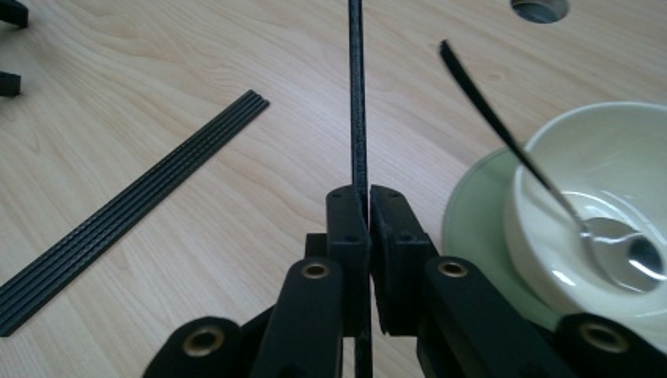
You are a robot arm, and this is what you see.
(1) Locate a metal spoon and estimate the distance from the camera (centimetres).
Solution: (516, 150), 16.0 centimetres
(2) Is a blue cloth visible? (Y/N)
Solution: N
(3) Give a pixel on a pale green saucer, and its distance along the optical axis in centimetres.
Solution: (475, 213), 22.5 centimetres
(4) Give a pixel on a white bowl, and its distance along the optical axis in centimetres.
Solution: (598, 158), 19.7 centimetres
